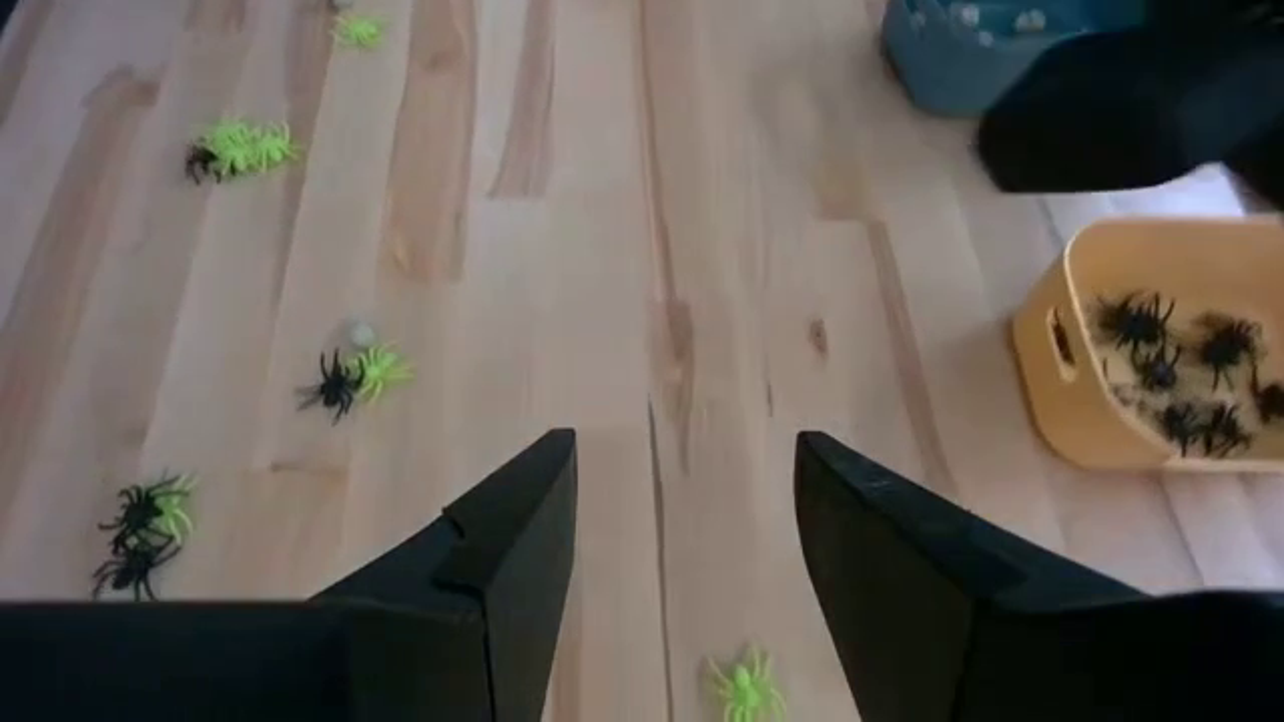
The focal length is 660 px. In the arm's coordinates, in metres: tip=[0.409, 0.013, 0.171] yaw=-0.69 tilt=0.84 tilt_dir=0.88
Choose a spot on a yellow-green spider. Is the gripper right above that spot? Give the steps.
Yellow-green spider: pixel (747, 690)
Spot straight below the gripper: (663, 600)
Error right in the image ~ 0.032 m
Error up in the image ~ -0.032 m
Image right, in the arm's axes = (cos(yaw), sin(yaw)) = (cos(-0.69), sin(-0.69)) = (0.771, -0.637)
Image up, in the arm's axes = (-sin(yaw), cos(yaw)) = (0.637, 0.771)
Move = error right * image right + error up * image up = 0.032 * (0.771, -0.637) + (-0.032) * (0.637, 0.771) = (0.004, -0.045) m
Target = tip + move = (0.409, 0.013) + (0.004, -0.045) = (0.413, -0.032) m
Distance to move = sqrt(0.004**2 + (-0.045)**2) = 0.045 m
Lined up (within 0.02 m)? 0.045 >= 0.02, so no
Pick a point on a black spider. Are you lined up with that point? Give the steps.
Black spider: pixel (1232, 339)
Spot straight below the gripper: (663, 600)
Error right in the image ~ 0.278 m
Error up in the image ~ 0.119 m
Image right, in the arm's axes = (cos(yaw), sin(yaw)) = (cos(-0.69), sin(-0.69)) = (0.771, -0.637)
Image up, in the arm's axes = (-sin(yaw), cos(yaw)) = (0.637, 0.771)
Move = error right * image right + error up * image up = 0.278 * (0.771, -0.637) + 0.119 * (0.637, 0.771) = (0.290, -0.085) m
Target = tip + move = (0.409, 0.013) + (0.290, -0.085) = (0.699, -0.072) m
Distance to move = sqrt(0.290**2 + (-0.085)**2) = 0.302 m
Lined up (within 0.02 m)? 0.302 >= 0.02, so no
